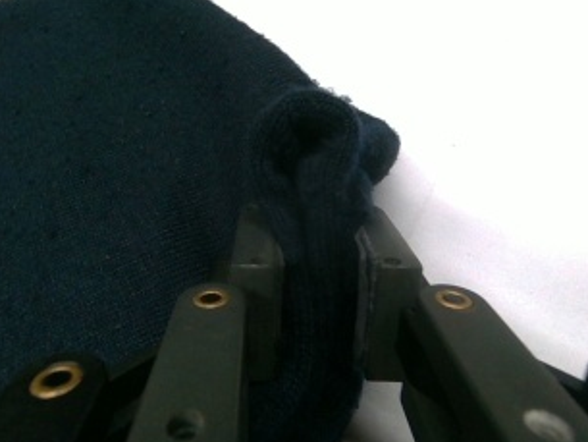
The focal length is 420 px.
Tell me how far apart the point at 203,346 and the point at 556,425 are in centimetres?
4.5

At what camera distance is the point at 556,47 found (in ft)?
0.48

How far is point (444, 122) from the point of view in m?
0.14

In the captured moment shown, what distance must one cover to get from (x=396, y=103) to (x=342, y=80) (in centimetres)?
2.3

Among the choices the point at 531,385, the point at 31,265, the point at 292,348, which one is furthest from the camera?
the point at 31,265

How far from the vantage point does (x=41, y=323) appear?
0.10m

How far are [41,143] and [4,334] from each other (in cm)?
7.3

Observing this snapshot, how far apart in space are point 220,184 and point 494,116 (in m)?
0.09

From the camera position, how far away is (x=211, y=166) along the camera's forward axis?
124 mm

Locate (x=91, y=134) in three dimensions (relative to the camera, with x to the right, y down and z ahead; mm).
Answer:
(-71, -31, 144)

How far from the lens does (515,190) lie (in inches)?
4.73

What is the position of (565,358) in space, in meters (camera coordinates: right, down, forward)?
(0.061, 0.031, 0.096)

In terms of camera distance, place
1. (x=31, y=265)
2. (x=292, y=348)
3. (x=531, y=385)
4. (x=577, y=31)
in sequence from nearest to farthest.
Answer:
(x=531, y=385), (x=292, y=348), (x=31, y=265), (x=577, y=31)

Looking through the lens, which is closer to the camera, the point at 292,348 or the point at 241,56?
the point at 292,348

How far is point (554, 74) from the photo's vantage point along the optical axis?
14.1cm

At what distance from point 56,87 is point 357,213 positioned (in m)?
0.14

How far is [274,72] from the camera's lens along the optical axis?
0.12 meters

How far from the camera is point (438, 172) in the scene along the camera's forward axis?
0.417 feet

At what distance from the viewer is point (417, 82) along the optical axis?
0.488 ft

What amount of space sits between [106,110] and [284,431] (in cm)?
12.5

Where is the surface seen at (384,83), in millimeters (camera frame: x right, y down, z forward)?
(32, -49, 151)

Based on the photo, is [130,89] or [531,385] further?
[130,89]

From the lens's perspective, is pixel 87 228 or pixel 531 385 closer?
pixel 531 385
